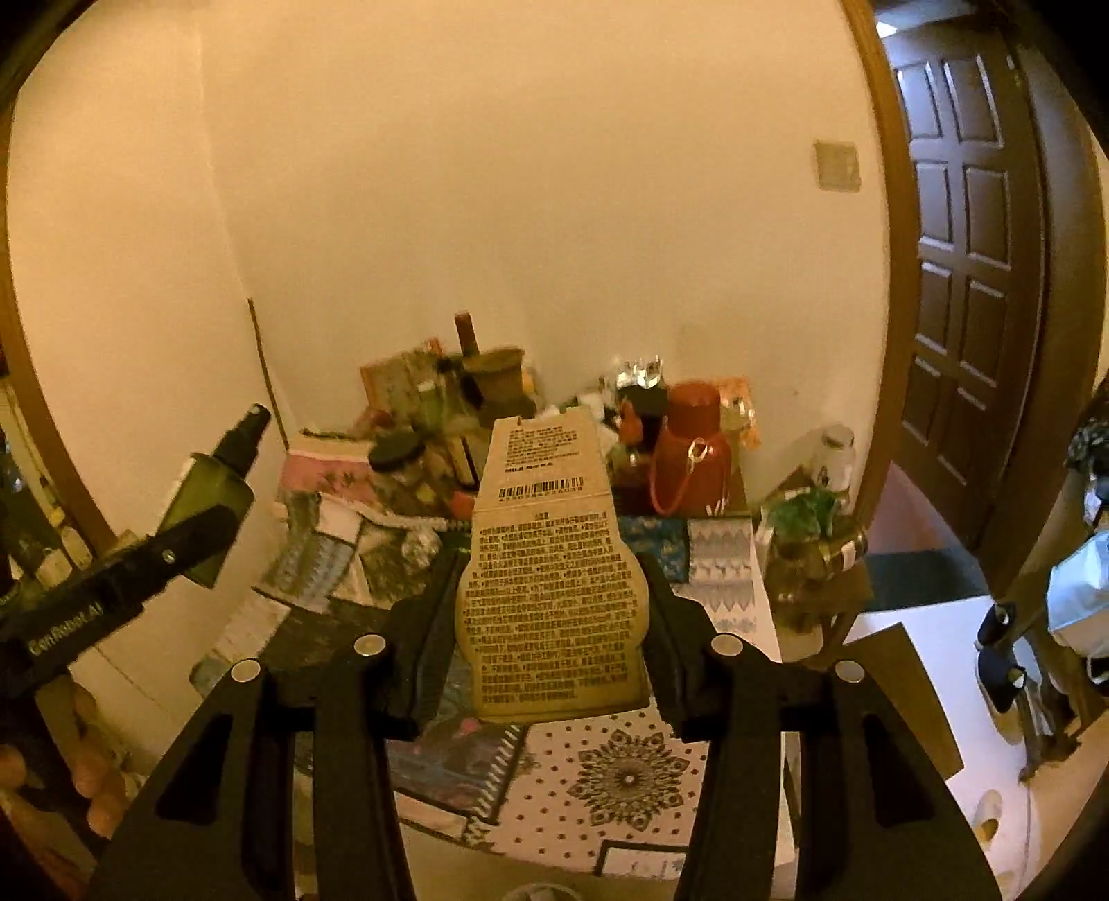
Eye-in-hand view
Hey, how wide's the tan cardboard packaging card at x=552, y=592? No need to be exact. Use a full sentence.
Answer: To grasp the tan cardboard packaging card at x=552, y=592, the gripper must open about 42 mm.
